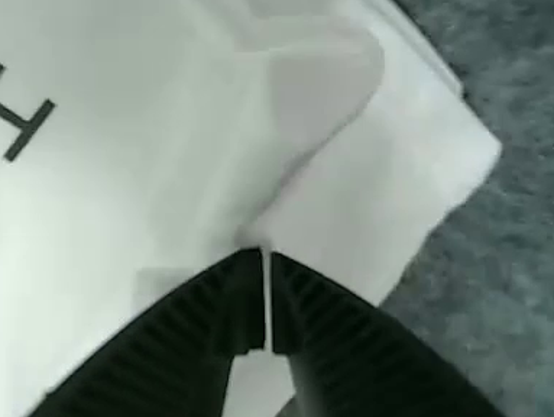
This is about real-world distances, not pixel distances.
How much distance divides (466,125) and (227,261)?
7.2 cm

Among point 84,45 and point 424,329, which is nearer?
point 84,45

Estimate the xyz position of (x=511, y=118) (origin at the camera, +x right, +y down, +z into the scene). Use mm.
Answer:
(60, -23, 163)

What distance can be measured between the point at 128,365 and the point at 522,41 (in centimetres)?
11.9

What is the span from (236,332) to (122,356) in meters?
0.024

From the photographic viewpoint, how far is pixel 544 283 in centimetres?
17.5

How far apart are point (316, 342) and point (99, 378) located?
35mm

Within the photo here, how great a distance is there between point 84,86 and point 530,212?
0.383ft

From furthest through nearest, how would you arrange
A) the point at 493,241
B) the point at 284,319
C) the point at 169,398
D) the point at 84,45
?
the point at 493,241, the point at 84,45, the point at 284,319, the point at 169,398

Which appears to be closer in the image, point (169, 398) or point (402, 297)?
point (169, 398)

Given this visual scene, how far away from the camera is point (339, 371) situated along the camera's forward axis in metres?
0.104

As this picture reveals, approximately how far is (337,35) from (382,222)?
50mm

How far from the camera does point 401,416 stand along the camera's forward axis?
0.309ft

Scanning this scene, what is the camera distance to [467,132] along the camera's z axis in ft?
0.535

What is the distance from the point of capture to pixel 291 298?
12.4cm

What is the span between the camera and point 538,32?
0.156 meters

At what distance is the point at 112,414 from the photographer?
0.314ft

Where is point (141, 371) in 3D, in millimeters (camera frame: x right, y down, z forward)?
(-21, 25, 105)

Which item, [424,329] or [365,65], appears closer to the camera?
[365,65]

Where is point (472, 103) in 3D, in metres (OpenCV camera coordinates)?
(0.050, -0.027, 0.164)

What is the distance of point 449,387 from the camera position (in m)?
0.099

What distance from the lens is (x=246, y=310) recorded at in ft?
0.419

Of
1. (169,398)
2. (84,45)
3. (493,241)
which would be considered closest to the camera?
(169,398)
